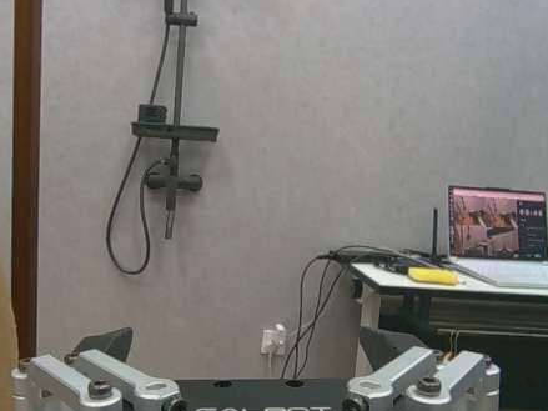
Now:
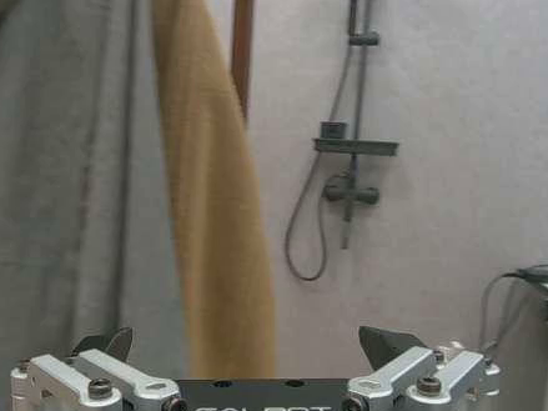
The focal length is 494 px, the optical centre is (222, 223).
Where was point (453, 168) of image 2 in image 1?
[271, 154]
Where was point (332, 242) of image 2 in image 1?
[156, 233]
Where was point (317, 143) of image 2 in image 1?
[136, 127]
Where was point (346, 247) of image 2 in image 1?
[170, 237]
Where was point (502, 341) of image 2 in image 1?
[318, 320]
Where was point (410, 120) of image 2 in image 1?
[229, 106]
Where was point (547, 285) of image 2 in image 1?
[353, 265]
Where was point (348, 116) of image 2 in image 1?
[168, 100]
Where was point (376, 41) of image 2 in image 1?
[194, 22]
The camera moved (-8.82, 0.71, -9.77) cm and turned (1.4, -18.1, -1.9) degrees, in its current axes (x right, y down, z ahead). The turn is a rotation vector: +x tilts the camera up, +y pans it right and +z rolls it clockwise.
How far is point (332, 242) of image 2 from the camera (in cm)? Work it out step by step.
Same point in image 1: (156, 233)
Lens distortion: small
Corrected for the turn = (156, 233) rotated by (-1.4, 18.1, 1.9) degrees = (313, 246)
Shift in x = 313 − 332 = -19 px
Pixels from centre = 313 − 222 = 91 px
Depth = (focal length × move right − pixels from centre × move ahead) ÷ shift = (494 × (-8.82) − 91 × (-9.77)) ÷ (-19) = (-4357.08 − (-889.07)) ÷ (-19) = -3468.01 ÷ (-19) = 182.5 cm
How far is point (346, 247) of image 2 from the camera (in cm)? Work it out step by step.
Same point in image 1: (170, 237)
Lens distortion: small
Corrected for the turn = (170, 237) rotated by (-1.4, 18.1, 1.9) degrees = (327, 250)
Shift in x = 327 − 346 = -19 px
Pixels from centre = 327 − 222 = 105 px
Depth = (focal length × move right − pixels from centre × move ahead) ÷ shift = (494 × (-8.82) − 105 × (-9.77)) ÷ (-19) = (-4357.08 − (-1025.85)) ÷ (-19) = -3331.23 ÷ (-19) = 175.3 cm
